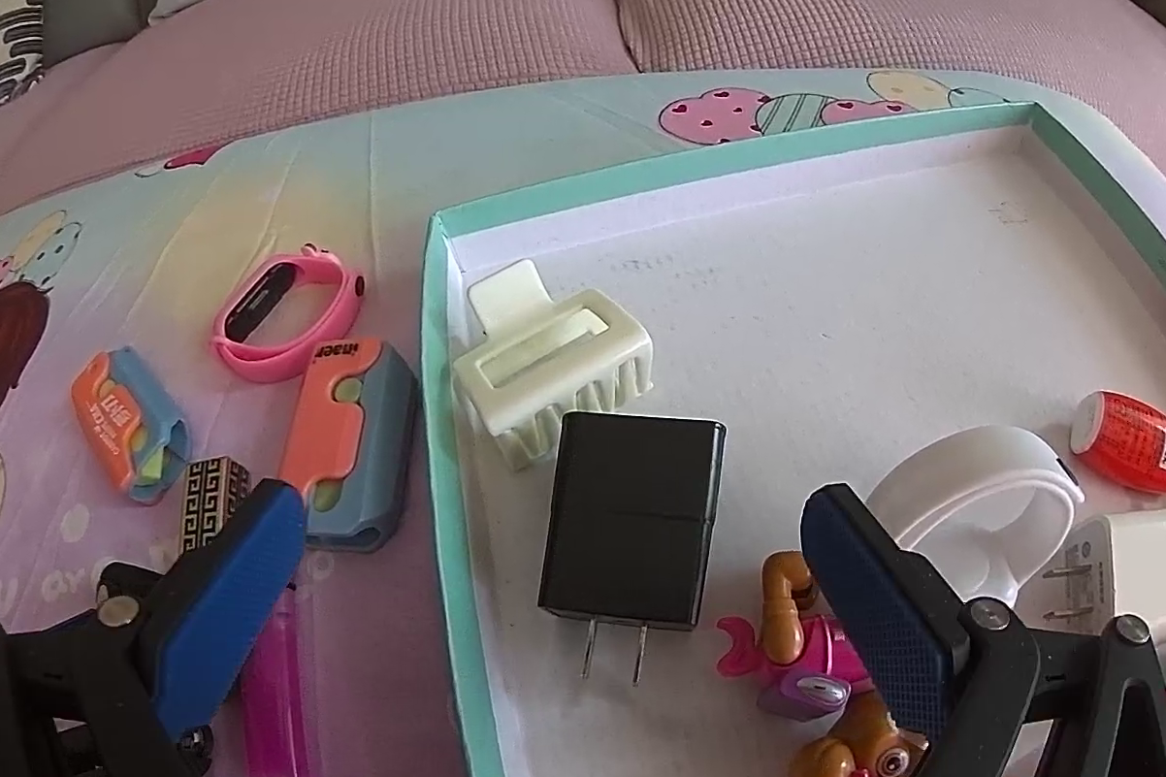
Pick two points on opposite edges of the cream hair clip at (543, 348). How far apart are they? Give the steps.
True size ≈ 5.2 cm
Edges: (464, 403), (613, 301)
Size in the image = √((613 - 464)² + (403 - 301)²) = 181 px
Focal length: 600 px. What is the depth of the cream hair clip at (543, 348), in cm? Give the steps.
Depth = focal length · true size / size in the image = 600 · 5.2 / 181 = 17.2 cm
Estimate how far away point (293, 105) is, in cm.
38.9
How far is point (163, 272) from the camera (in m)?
0.265
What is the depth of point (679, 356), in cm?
19.1
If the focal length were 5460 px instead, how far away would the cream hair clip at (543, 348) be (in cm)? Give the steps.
Depth = focal length · true size / size in the image = 5460 · 5.2 / 181 = 156.9 cm
